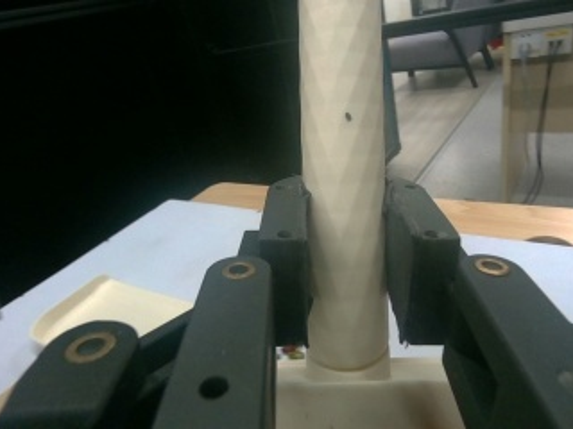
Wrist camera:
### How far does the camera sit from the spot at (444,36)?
299.5 centimeters from the camera.

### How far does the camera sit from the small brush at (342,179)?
9.1 centimeters from the camera.

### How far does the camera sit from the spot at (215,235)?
52.4 centimeters from the camera.

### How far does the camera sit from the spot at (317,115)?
9.3 centimeters from the camera.

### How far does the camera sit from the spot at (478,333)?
6.2 centimeters from the camera.

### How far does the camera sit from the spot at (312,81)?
9.4 centimeters from the camera.

